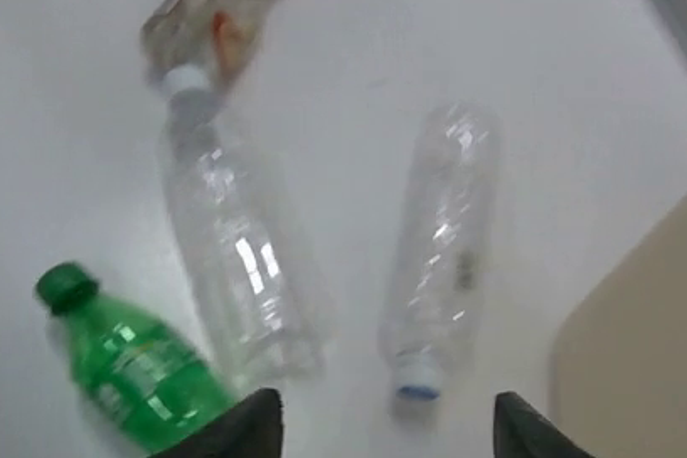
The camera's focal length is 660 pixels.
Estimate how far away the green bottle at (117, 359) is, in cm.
34.5
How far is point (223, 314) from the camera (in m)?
0.42
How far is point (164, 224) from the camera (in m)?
0.44
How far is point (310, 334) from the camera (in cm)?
43.3
